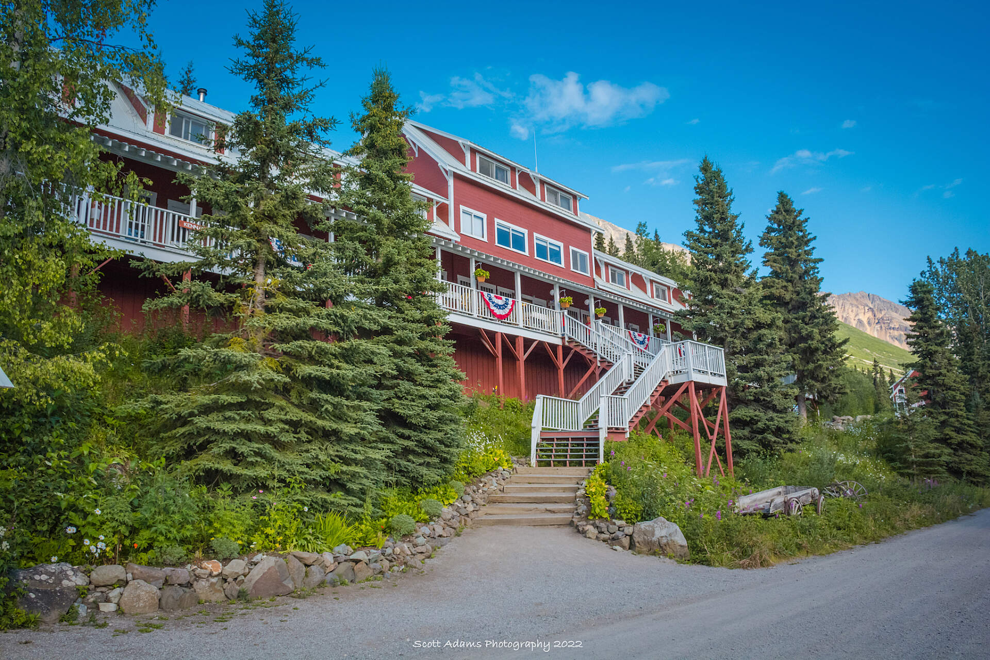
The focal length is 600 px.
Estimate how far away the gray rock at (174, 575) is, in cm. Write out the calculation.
Edges: (162, 571), (189, 571)
True size ≈ 31.2 cm
Apparent size = 189 - 162 = 27 px
Distance from the camera = focal length · true size / apparent size = 600 · 31.2 / 27 = 693.3 cm
